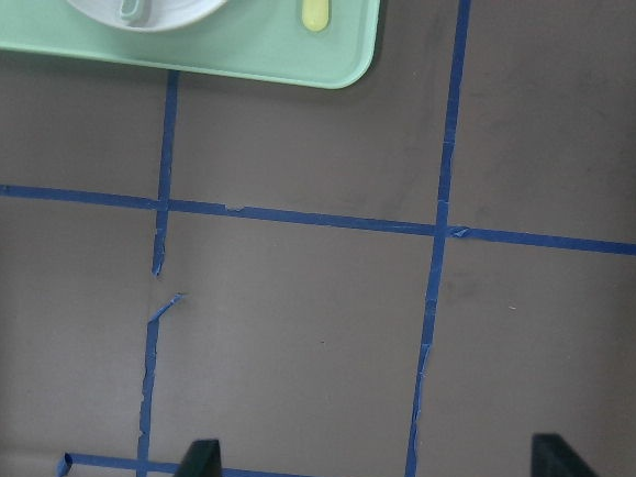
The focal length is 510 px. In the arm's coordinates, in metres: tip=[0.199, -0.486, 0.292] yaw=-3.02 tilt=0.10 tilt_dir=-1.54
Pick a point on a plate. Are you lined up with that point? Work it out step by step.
Plate: at (153, 19)
Going straight down, the gripper lands at: (349, 328)
Gap right in the picture ≈ -0.161 m
Gap up in the picture ≈ 0.267 m
Picture right, in the arm's axes = (cos(yaw), sin(yaw)) = (cos(-3.02), sin(-3.02)) = (-0.993, -0.121)
Picture up, in the arm's axes = (-sin(yaw), cos(yaw)) = (0.121, -0.993)
Move = gap right * picture right + gap up * picture up = -0.161 * (-0.993, -0.121) + 0.267 * (0.121, -0.993) = (0.192, -0.246) m
Goal = tip + move = (0.199, -0.486) + (0.192, -0.246) = (0.391, -0.732) m
Distance to move = sqrt(0.192^2 + (-0.246)^2) = 0.312 m
Lined up (within 0.02 m)? 0.312 >= 0.02, so no
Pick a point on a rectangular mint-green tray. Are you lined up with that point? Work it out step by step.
Rectangular mint-green tray: at (253, 39)
Going straight down, the gripper lands at: (349, 328)
Gap right in the picture ≈ -0.076 m
Gap up in the picture ≈ 0.250 m
Picture right, in the arm's axes = (cos(yaw), sin(yaw)) = (cos(-3.02), sin(-3.02)) = (-0.993, -0.121)
Picture up, in the arm's axes = (-sin(yaw), cos(yaw)) = (0.121, -0.993)
Move = gap right * picture right + gap up * picture up = -0.076 * (-0.993, -0.121) + 0.250 * (0.121, -0.993) = (0.106, -0.239) m
Goal = tip + move = (0.199, -0.486) + (0.106, -0.239) = (0.305, -0.725) m
Distance to move = sqrt(0.106^2 + (-0.239)^2) = 0.261 m
Lined up (within 0.02 m)? 0.261 >= 0.02, so no
